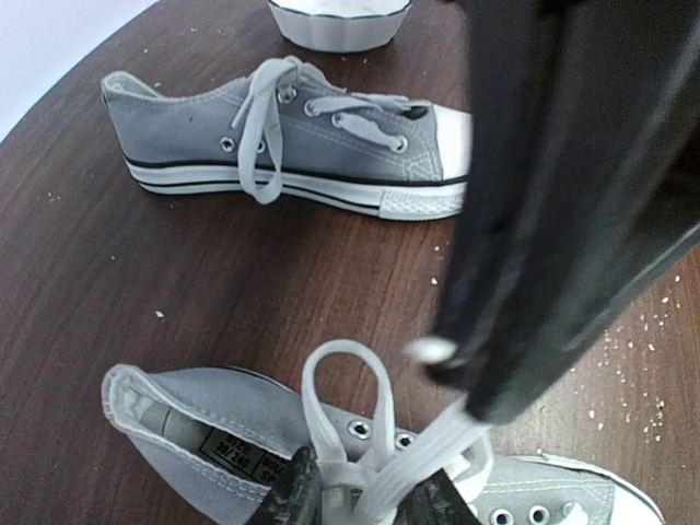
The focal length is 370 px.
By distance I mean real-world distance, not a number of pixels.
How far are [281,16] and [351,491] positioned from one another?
35.6 centimetres

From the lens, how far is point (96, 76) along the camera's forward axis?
0.28 m

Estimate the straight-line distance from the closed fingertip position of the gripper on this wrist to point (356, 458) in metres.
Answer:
0.02

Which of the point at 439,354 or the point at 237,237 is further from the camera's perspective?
the point at 237,237

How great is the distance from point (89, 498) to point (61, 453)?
2.9 centimetres

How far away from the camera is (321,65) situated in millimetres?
292

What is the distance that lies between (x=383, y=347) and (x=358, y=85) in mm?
217

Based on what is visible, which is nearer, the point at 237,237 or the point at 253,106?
the point at 253,106

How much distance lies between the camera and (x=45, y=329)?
0.16m

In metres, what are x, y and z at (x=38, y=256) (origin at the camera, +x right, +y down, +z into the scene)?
(-0.218, -0.012, 0.185)

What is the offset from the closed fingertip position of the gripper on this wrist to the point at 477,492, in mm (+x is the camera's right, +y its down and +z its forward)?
(42, 27, 22)

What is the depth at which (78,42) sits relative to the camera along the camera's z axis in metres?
0.30

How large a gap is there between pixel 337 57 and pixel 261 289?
0.24 meters

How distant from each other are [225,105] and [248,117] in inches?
0.90

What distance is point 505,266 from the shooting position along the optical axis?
44mm

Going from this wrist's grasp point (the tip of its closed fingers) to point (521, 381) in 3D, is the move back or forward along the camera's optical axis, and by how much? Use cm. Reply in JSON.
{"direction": "back", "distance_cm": 4.9}

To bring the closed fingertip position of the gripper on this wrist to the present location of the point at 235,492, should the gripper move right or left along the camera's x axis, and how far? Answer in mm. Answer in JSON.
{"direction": "left", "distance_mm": 40}

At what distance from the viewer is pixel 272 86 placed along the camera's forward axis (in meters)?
0.16

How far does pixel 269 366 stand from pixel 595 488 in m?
0.16

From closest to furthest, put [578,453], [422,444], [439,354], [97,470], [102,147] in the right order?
1. [439,354]
2. [422,444]
3. [97,470]
4. [578,453]
5. [102,147]

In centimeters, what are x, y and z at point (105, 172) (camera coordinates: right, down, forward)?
(-18.7, -7.5, 22.0)

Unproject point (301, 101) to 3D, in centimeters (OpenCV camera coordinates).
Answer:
(-3.1, -9.1, 17.8)

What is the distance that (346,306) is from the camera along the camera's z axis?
0.19 m

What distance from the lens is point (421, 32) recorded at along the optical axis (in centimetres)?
34.3

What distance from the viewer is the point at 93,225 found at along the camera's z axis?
199 millimetres

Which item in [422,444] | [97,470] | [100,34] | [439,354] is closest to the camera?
[439,354]

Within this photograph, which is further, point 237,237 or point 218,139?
point 237,237
